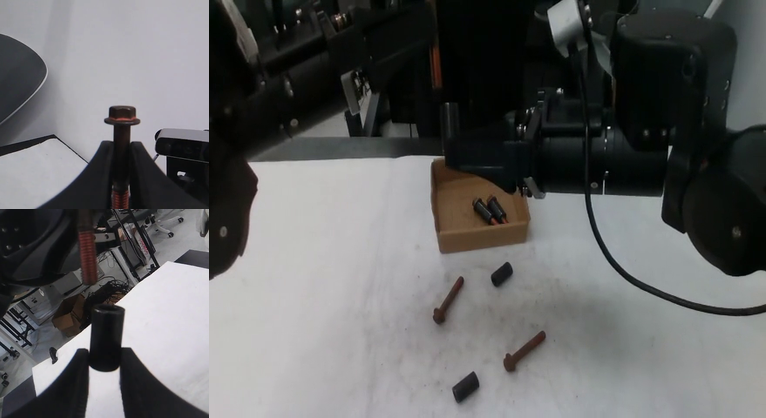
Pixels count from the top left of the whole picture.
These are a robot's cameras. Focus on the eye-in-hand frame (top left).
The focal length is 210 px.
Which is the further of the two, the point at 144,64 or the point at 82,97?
the point at 82,97

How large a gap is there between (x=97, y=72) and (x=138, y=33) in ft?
0.683

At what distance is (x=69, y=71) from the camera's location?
0.854m

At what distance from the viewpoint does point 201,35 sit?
62.8cm

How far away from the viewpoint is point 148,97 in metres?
0.733

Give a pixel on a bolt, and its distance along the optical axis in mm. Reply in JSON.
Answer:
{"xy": [122, 126], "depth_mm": 110}

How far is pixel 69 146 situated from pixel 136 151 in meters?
0.818

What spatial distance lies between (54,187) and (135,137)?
308 millimetres

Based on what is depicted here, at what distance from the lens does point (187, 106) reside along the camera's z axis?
26.83 inches

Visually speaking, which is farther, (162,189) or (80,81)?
(80,81)

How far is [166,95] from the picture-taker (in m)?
0.706

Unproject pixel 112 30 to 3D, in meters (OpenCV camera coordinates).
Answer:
(0.028, -0.263, 0.750)

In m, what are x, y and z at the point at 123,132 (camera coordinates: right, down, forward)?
(0.009, 0.014, 0.110)

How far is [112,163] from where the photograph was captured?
10.8 centimetres

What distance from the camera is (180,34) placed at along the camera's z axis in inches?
25.73

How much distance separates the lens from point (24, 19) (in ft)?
2.986

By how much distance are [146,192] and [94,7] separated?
2.595 feet

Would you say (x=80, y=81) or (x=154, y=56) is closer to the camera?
(x=154, y=56)
